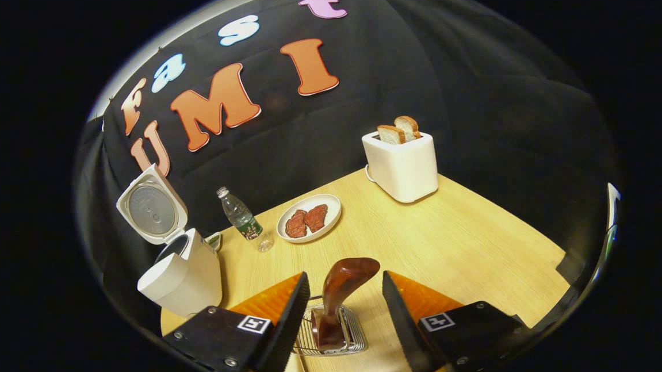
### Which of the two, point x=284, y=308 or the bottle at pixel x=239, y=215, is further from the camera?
The bottle at pixel x=239, y=215

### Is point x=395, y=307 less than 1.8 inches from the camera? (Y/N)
N

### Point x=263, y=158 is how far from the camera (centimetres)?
About 69.6 centimetres

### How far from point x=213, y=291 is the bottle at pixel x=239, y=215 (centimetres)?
About 23.2 centimetres

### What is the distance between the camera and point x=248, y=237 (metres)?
About 0.443 metres

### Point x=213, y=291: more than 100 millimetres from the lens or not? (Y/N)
Y

